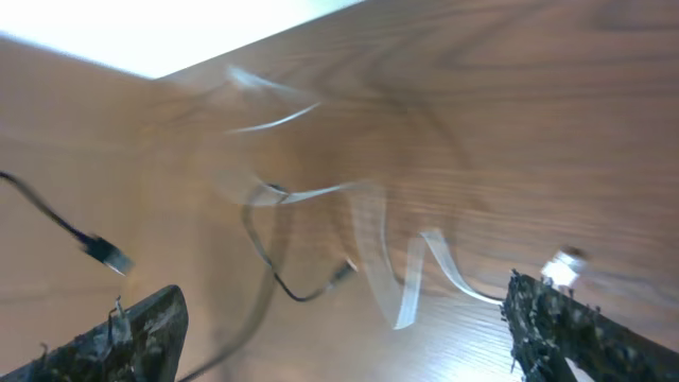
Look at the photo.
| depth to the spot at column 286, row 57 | 22.6 inches |
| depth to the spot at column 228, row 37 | 25.7 inches |
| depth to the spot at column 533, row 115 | 12.4 inches |
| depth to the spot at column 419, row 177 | 15.3 inches |
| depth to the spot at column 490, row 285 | 12.8 inches |
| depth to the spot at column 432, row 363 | 14.1 inches |
